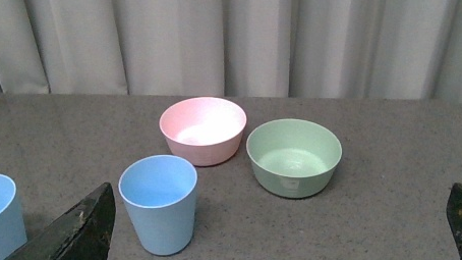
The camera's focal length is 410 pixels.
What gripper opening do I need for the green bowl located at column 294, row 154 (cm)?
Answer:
11.2 cm.
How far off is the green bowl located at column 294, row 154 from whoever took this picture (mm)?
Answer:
555 mm.
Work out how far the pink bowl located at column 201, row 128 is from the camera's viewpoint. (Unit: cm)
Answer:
60.8 cm.
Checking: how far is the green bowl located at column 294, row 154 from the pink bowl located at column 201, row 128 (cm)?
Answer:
14.5 cm.
